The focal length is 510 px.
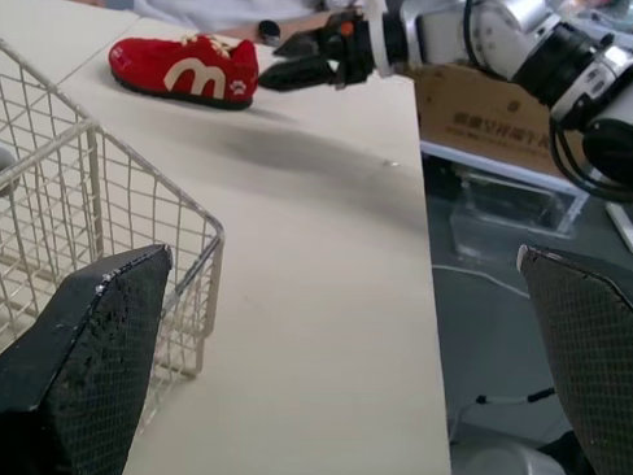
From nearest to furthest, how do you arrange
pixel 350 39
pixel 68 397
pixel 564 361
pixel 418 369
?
pixel 68 397
pixel 564 361
pixel 418 369
pixel 350 39

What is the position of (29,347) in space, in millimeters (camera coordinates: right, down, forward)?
(-35, 13, 62)

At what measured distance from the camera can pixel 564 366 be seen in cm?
8.7

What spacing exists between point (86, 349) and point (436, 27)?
439 millimetres

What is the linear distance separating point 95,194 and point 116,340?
18.8cm

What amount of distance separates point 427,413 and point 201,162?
28.4 centimetres

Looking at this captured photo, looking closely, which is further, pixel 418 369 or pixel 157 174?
pixel 418 369

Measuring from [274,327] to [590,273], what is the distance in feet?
0.886

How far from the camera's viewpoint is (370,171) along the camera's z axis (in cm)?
51.1

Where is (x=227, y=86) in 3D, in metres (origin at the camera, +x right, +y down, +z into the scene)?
(-0.092, -0.158, 0.527)

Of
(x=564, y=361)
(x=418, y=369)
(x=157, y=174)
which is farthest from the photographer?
(x=418, y=369)

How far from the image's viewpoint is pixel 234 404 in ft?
0.948

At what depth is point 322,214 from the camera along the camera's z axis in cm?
44.0

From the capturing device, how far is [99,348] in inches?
2.67

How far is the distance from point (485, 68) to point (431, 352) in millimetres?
252

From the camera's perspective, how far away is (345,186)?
1.582 ft

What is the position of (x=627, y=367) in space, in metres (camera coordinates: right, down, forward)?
(0.042, 0.018, 0.071)

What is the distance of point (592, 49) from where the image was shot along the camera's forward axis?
395 millimetres

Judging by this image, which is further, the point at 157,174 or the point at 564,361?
the point at 157,174

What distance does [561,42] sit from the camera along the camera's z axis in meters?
0.399

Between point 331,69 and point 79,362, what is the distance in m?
0.448

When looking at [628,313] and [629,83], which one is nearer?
[628,313]

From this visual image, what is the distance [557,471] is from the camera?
0.411m
